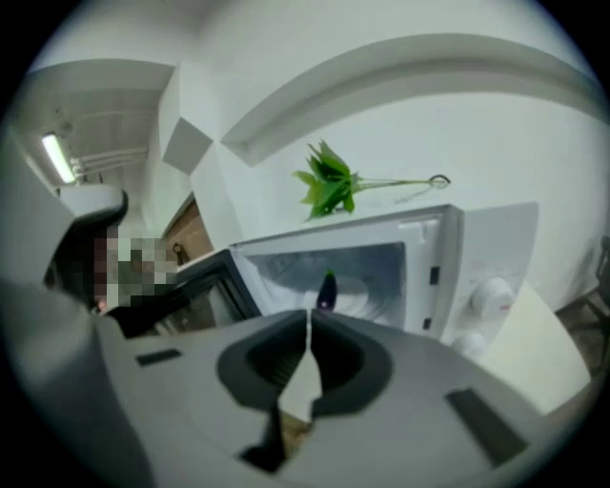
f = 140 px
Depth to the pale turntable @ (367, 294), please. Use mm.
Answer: The pale turntable @ (367, 294) has a depth from the camera of 308 mm.
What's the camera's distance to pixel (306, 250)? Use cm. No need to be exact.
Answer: From the lens, pixel (306, 250) is about 19 cm away.
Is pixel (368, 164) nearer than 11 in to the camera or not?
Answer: No.
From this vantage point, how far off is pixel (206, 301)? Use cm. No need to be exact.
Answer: Looking through the camera, pixel (206, 301) is about 24 cm away.
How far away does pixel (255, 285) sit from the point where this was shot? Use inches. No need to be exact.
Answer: The camera is separated from pixel (255, 285) by 12 in.
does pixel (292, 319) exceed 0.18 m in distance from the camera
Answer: No.
